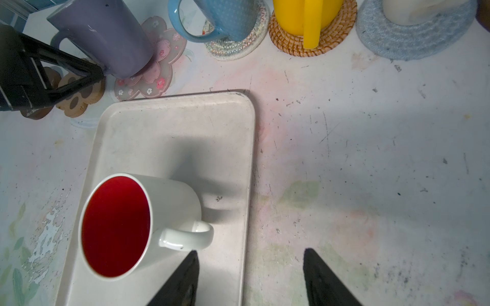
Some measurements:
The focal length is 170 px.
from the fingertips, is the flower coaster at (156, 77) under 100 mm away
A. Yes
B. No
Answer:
B
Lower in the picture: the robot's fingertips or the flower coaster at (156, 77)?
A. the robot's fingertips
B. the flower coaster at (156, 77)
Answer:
A
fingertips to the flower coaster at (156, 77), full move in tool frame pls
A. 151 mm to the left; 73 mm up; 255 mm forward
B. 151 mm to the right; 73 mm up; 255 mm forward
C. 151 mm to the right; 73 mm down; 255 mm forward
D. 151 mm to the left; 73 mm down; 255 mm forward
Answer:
A
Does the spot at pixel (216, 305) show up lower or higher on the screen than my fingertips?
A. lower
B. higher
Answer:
A
